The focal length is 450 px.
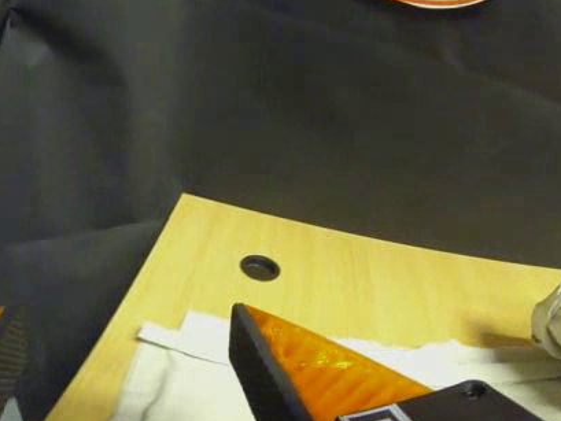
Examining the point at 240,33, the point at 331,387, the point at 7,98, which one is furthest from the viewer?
the point at 240,33

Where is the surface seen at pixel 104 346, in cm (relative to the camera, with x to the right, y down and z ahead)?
(-16.8, 16.8, 41.5)

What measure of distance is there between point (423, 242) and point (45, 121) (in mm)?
657

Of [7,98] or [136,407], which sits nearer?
[136,407]

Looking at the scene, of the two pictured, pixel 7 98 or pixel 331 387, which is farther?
pixel 7 98

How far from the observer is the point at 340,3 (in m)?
0.51

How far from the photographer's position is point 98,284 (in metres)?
0.67

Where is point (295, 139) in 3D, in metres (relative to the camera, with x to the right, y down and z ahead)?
(0.024, -0.118, 0.651)

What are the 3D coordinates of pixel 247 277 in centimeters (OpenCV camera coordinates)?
(-4.1, 10.6, 60.6)

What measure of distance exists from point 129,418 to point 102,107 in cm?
44.7

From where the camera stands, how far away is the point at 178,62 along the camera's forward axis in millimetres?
565

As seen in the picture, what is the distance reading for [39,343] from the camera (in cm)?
64.9

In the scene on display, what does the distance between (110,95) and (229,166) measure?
0.24 meters

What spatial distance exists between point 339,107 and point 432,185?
0.704 feet

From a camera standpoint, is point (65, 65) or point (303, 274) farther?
point (303, 274)

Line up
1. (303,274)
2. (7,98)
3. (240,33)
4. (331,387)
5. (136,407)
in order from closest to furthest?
1. (331,387)
2. (136,407)
3. (7,98)
4. (240,33)
5. (303,274)

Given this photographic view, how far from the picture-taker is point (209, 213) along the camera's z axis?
0.73m

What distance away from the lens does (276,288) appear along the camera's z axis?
1.976 ft

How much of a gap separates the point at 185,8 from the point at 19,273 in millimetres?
513

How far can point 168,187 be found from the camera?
70.3 cm

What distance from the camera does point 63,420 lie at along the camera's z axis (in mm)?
317

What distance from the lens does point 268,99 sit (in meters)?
0.61

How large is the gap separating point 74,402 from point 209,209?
1.499 feet
